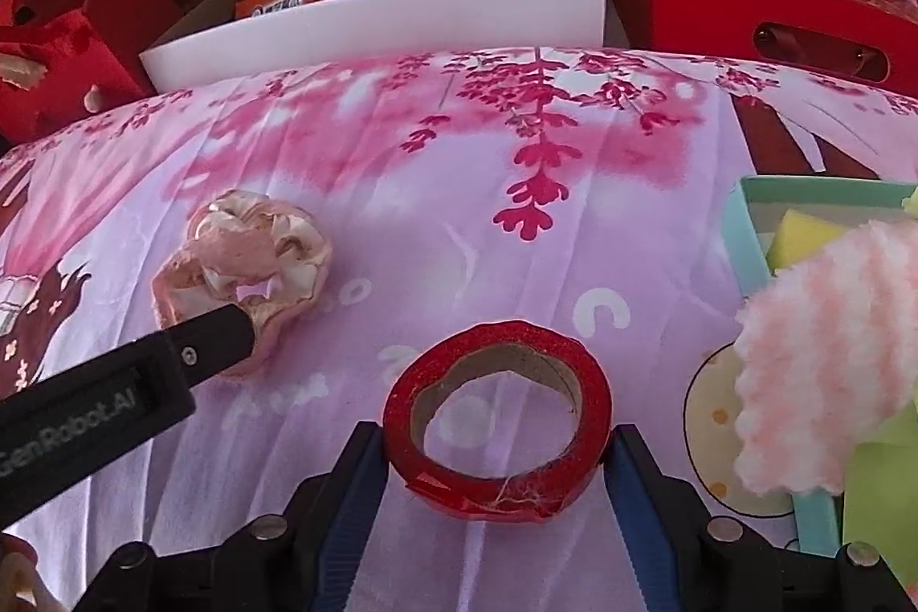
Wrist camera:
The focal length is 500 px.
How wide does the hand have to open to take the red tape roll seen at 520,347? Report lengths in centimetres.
about 5.6 cm
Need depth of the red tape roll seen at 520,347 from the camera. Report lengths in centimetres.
about 13.0 cm
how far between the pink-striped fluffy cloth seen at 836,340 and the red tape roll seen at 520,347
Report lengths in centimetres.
about 8.8 cm
